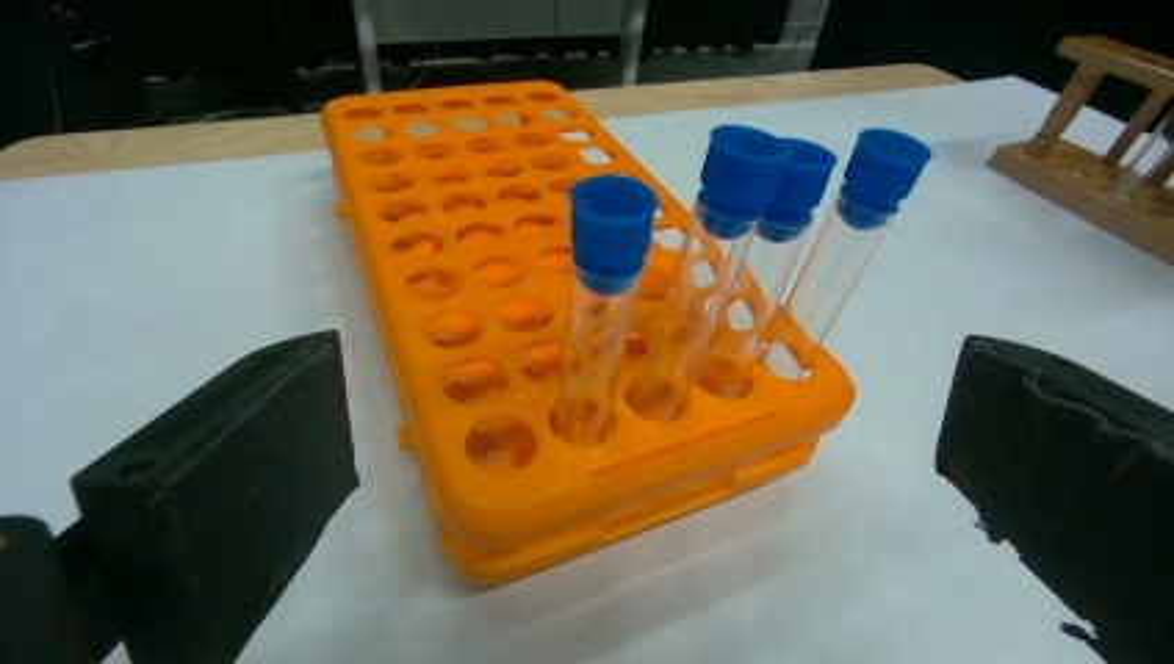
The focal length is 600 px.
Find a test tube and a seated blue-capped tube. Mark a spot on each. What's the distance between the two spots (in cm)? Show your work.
Test tube: at (613, 200), depth ≈ 11.4 cm
Seated blue-capped tube: at (748, 153), depth ≈ 12.1 cm
Offset in the image plane ≈ 3.0 cm
Depth offset = 12.1 - 11.4 = 0.7 cm
Straight-line distance = sqrt(offset in the image plane^2 + depth offset^2) = sqrt(3.0^2 + 0.7^2) = 3.1 cm
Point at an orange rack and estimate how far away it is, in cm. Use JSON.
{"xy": [463, 159], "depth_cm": 25.7}
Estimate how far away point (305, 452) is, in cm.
7.5
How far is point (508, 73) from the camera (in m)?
2.025
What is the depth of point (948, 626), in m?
0.177
